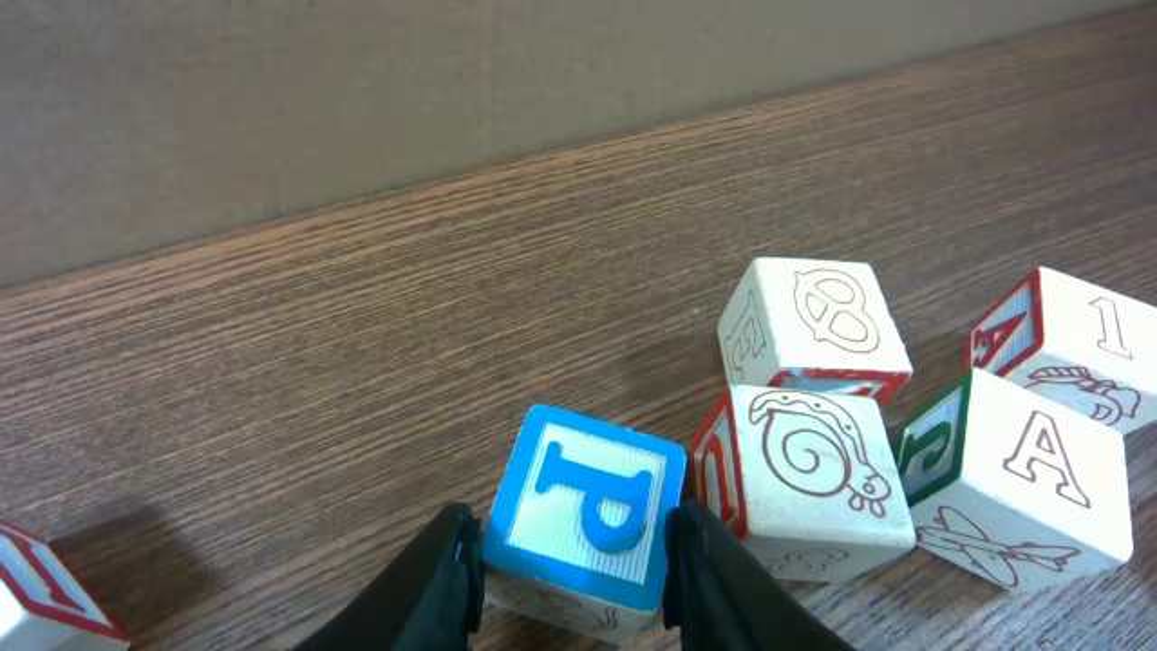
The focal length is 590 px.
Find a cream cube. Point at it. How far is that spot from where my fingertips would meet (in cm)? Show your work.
Where the fingertips would meet: at (573, 534), depth: about 9.5 cm
Cream cube: at (1009, 462), depth: about 11.2 cm
Ahead = object depth - fingertip depth = 11.2 - 9.5 = 1.7 cm
Right of the fingertips: about 8.4 cm
Down from the fingertips: about -0.8 cm
Distance = sqrt(ahead^2 + right^2 + down^2) = sqrt(1.7^2 + 8.4^2 + (-0.8)^2) = 8.6 cm
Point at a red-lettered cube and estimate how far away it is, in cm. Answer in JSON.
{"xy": [1062, 337], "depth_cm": 13.5}
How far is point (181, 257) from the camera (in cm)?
16.6
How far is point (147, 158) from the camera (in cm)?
14.9
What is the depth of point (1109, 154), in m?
0.253
